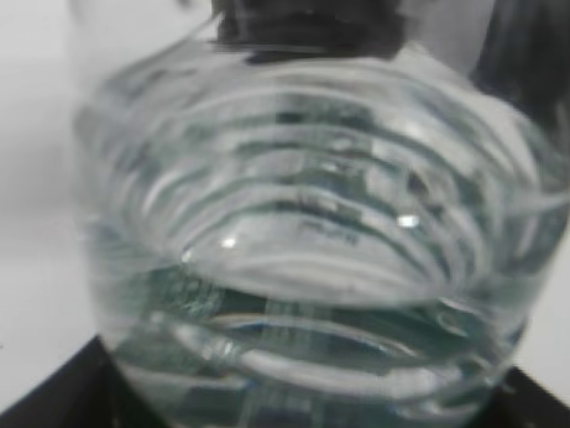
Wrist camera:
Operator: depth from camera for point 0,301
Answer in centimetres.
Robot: That's 18.2 cm.
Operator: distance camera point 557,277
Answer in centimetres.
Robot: I'd estimate 21.9 cm.
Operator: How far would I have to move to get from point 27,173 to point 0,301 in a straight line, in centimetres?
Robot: Somewhere around 7.1 cm.
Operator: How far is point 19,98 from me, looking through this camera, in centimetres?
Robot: It's 29.0 cm away.
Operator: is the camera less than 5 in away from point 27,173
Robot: Nope
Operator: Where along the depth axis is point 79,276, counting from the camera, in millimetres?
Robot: Close to 193 mm.
